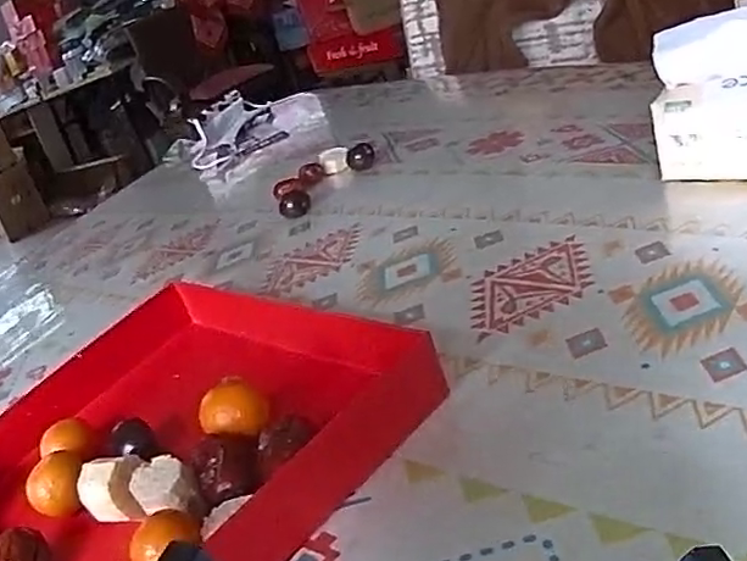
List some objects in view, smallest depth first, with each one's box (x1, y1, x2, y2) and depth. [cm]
dried red date: [194, 435, 257, 507], 31.6 cm
orange fruit: [26, 451, 83, 518], 33.9 cm
orange fruit: [199, 377, 271, 438], 34.5 cm
orange fruit: [39, 417, 99, 460], 37.6 cm

